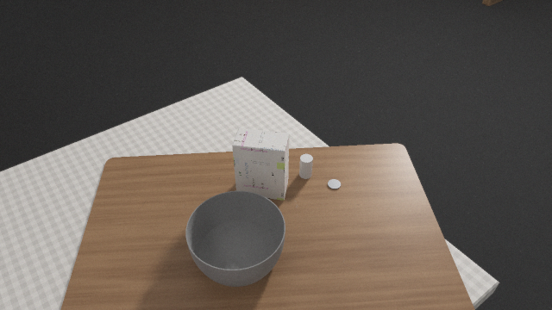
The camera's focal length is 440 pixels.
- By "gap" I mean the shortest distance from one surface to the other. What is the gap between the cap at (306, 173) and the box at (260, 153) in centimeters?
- 2.0cm.
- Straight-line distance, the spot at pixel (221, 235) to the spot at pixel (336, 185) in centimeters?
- 17.3cm.
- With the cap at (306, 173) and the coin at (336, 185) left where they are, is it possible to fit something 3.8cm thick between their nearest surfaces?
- Nope.
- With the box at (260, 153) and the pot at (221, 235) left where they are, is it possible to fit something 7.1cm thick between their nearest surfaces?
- Nope.
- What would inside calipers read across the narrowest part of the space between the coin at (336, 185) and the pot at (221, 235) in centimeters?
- 10.7cm.
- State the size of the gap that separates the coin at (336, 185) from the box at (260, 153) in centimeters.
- 5.4cm.
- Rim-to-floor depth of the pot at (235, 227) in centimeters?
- 4.4cm.
